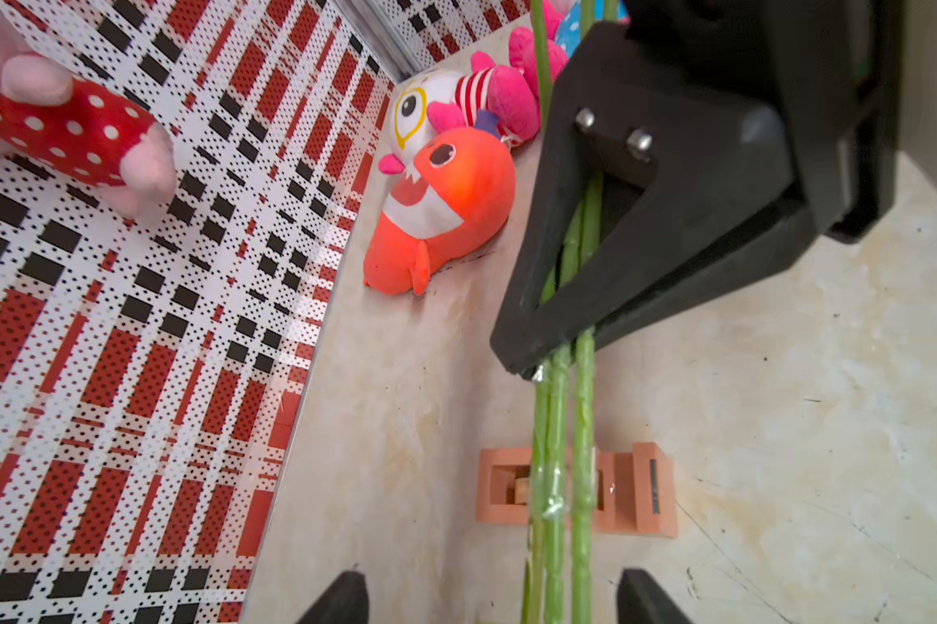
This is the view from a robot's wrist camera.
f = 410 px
How much does the wrist need to advance for the fingertips to be even with the peach-orange block tape dispenser at (636, 491) (metres)? A rough figure will do.
0.10

Am I to the right of the peach-orange block tape dispenser at (636, 491), meaning I should slide left? Return a boolean.
False

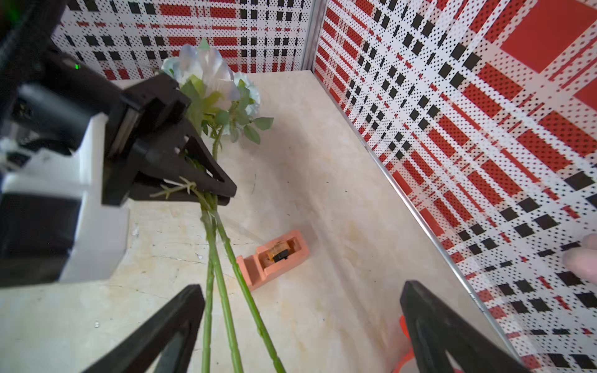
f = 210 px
How much does the wrist need to advance for the fingertips to be even with the bouquet at (210, 73) (metres)? A rough figure will do.
0.20

Am I to the right of the bouquet at (210, 73), meaning I should slide left? Return a boolean.
True

